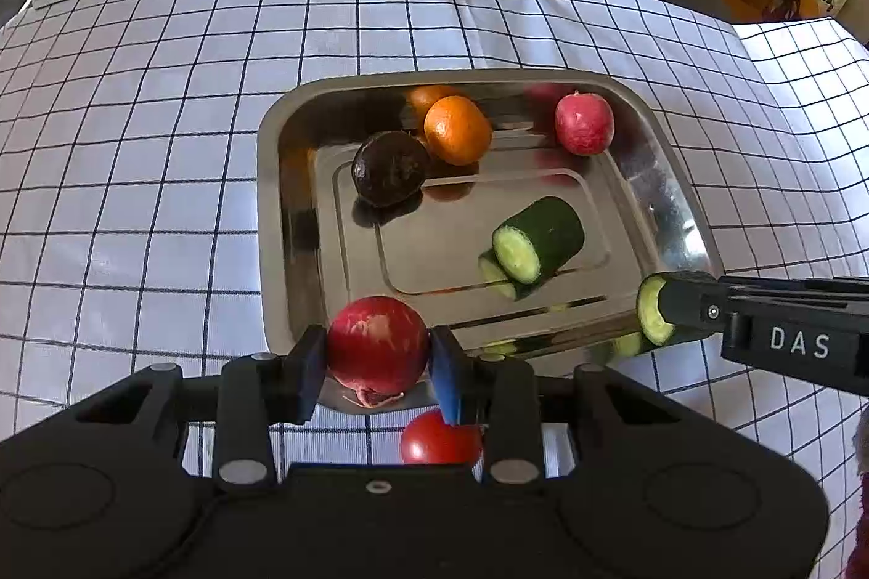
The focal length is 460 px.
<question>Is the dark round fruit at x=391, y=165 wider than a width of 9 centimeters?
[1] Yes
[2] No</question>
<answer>2</answer>
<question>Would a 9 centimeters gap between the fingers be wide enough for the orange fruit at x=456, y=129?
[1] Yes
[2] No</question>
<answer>1</answer>
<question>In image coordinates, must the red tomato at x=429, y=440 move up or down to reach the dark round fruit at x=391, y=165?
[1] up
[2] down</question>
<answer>1</answer>
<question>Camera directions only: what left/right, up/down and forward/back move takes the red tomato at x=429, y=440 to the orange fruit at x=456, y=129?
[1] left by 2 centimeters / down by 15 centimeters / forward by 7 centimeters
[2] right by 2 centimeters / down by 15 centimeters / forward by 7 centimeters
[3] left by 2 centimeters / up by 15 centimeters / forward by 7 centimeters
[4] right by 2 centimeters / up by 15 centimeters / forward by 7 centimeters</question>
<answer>4</answer>
